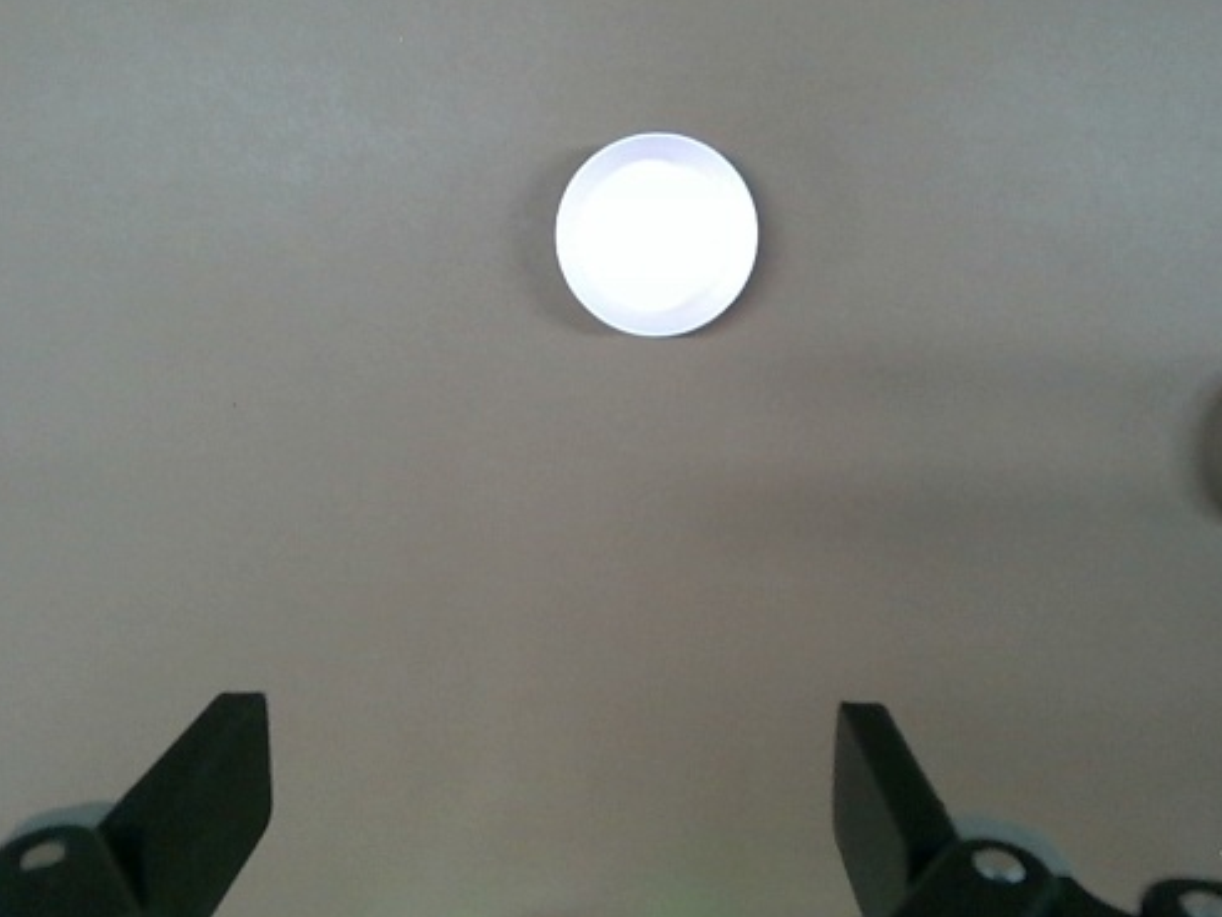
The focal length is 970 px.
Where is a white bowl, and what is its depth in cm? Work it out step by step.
Position in the image: (659, 227)
Edge pixels: (656, 135), (656, 336)
Apparent size = 336 - 135 = 201 px
Physical size ~ 12.2 cm
Depth = focal length * physical size / apparent size = 970 * 12.2 / 201 = 58.9 cm
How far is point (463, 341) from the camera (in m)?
0.626
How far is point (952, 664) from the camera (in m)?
0.660
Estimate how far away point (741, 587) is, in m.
0.652
